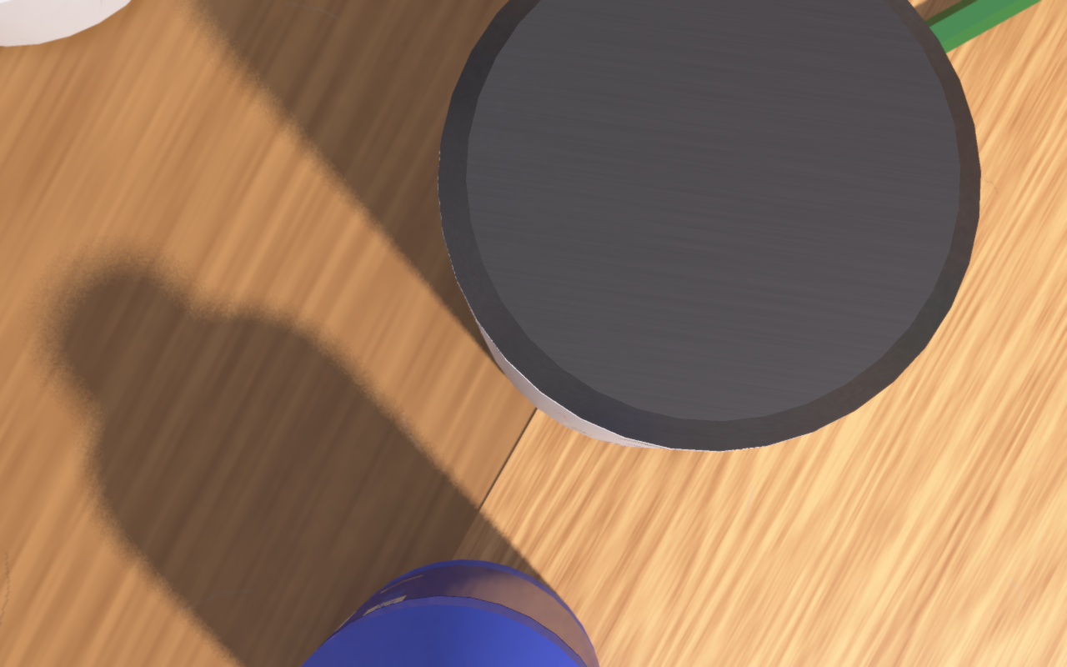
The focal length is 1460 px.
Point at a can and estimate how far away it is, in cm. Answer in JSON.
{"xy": [708, 209], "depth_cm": 19.4}
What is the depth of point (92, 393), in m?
0.303
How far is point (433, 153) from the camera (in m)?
0.307
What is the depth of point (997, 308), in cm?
30.4
